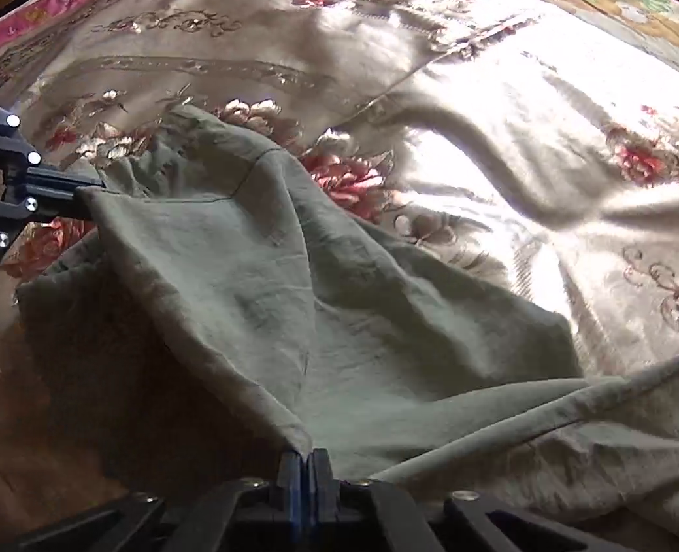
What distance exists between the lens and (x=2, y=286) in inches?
11.45

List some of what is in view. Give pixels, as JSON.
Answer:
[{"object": "pants", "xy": [307, 296]}]

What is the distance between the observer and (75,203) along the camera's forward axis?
0.774ft

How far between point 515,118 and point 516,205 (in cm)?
10.3

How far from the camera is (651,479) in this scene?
0.15 m

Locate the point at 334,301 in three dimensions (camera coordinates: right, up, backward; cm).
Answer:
(-0.2, -1.1, -21.8)

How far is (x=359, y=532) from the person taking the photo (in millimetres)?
84

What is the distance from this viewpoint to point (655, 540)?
166 mm

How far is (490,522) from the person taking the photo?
0.07m

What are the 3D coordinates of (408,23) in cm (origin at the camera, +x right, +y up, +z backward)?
(8.2, 28.8, -49.7)

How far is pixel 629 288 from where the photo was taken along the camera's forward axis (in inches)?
12.08

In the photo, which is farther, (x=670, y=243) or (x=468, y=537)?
(x=670, y=243)

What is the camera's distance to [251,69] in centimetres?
45.2

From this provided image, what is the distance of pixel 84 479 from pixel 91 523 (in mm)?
180

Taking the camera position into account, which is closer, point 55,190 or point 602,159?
point 55,190

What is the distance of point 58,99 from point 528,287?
1.565 feet

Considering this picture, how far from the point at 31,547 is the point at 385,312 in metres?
0.17

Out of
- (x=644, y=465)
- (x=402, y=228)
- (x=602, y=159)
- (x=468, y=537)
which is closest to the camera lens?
(x=468, y=537)
